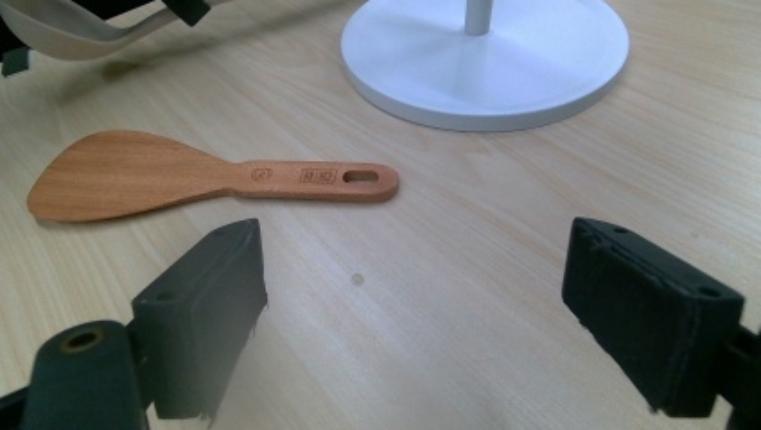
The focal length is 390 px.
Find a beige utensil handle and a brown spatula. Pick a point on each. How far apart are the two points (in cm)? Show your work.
Beige utensil handle: pixel (286, 180), depth: about 22.0 cm
Brown spatula: pixel (122, 174), depth: about 23.9 cm
Difference in the image plane: about 10.6 cm
Depth difference = 23.9 - 22.0 = 1.9 cm
Total distance = sqrt(difference in the image plane^2 + depth difference^2) = sqrt(10.6^2 + 1.9^2) = 10.8 cm
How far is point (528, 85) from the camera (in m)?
0.25
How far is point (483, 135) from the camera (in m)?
0.24
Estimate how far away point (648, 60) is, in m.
0.27
